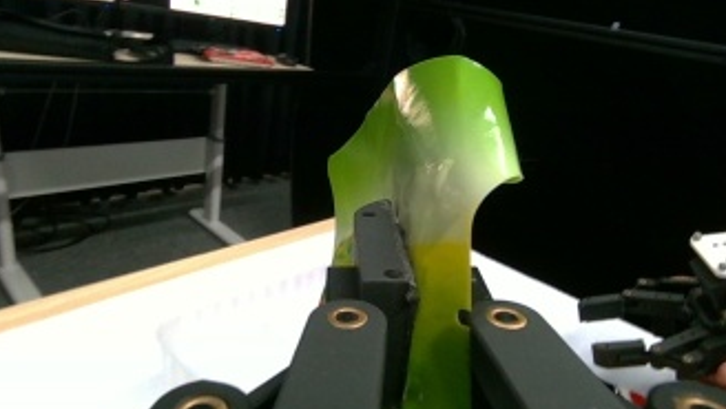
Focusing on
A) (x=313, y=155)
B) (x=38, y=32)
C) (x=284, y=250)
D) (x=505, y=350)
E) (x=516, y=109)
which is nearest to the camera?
(x=505, y=350)

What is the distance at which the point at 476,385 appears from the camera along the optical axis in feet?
0.240

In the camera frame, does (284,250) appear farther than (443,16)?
No

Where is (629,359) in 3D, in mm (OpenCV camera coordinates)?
(221, 128, 398)

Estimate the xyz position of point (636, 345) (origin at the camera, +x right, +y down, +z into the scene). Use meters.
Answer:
(0.226, 0.117, 0.398)

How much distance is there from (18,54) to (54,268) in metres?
0.830

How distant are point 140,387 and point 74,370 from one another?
5.6cm

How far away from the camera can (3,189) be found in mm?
1391

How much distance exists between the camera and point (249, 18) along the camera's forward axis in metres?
1.826

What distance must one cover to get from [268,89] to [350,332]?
97.02 inches

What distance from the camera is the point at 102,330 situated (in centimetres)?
41.0

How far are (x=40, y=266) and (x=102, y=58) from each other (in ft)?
2.790

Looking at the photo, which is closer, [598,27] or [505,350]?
[505,350]

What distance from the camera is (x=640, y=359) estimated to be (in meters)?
0.398

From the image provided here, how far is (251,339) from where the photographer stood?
0.373m

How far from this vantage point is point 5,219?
1419 mm

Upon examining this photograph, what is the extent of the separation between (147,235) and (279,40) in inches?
40.16

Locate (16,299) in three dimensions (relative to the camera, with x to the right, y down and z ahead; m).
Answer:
(-1.000, 0.275, 1.355)

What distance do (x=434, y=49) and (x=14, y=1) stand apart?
1.278 meters

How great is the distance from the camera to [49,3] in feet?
4.613

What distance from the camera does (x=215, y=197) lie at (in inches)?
77.73

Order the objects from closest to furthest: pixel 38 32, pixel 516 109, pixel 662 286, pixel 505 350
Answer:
pixel 505 350
pixel 662 286
pixel 38 32
pixel 516 109

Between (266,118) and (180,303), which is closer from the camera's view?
(180,303)
